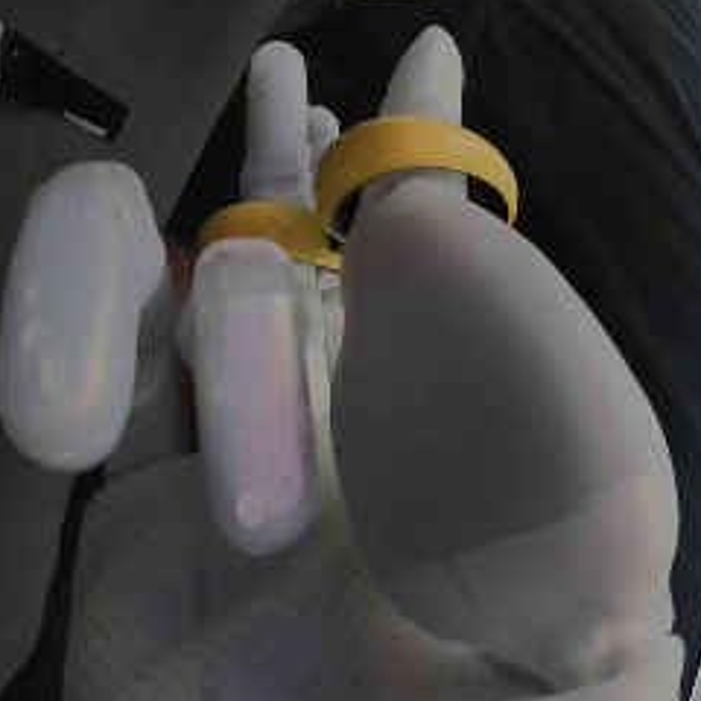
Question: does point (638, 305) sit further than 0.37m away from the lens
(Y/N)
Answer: Y

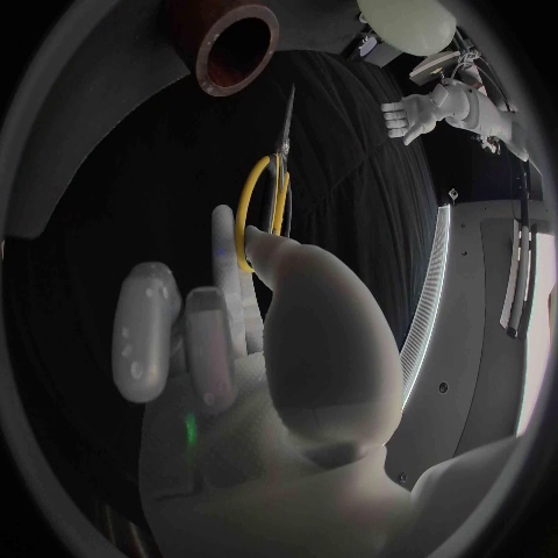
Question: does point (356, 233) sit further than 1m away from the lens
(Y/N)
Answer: N

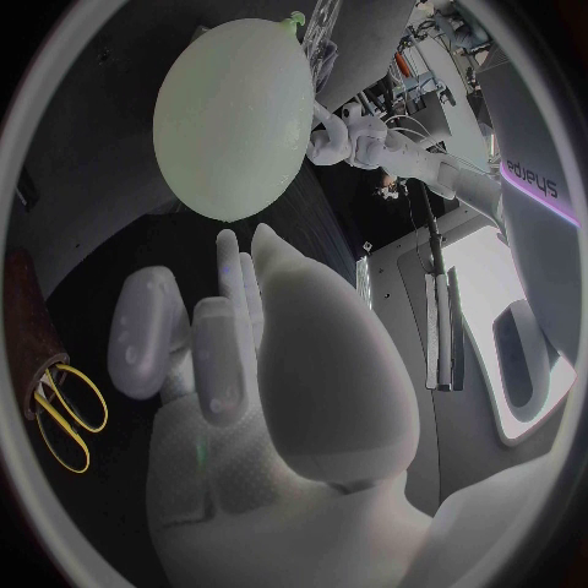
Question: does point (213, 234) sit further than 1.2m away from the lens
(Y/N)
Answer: N

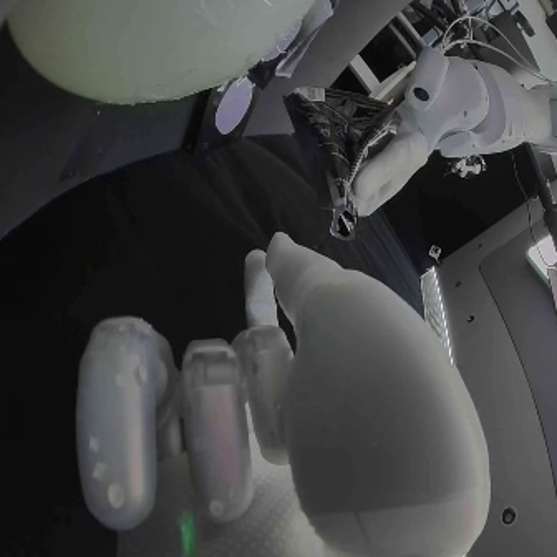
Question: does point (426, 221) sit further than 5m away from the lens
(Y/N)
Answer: N

